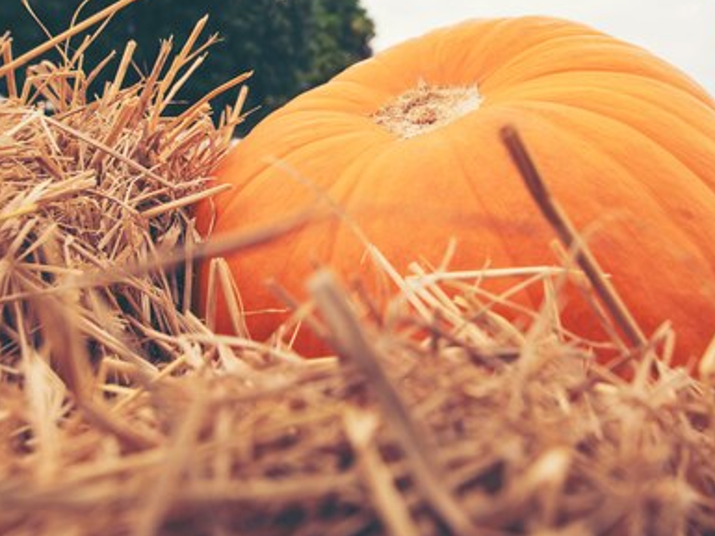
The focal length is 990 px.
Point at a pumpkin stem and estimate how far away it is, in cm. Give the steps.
Position in the image: (426, 108)
Edges: (374, 121), (480, 95)
Apparent size = √((480 - 374)² + (121 - 95)²) = 109 px
Actual size ≈ 7.7 cm
Distance from the camera = focal length × actual size / apparent size = 990 × 7.7 / 109 = 69.9 cm
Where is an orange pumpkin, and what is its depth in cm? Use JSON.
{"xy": [478, 195], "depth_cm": 57.4}
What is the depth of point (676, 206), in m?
0.580
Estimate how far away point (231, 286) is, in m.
0.599
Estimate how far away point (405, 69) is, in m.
0.759
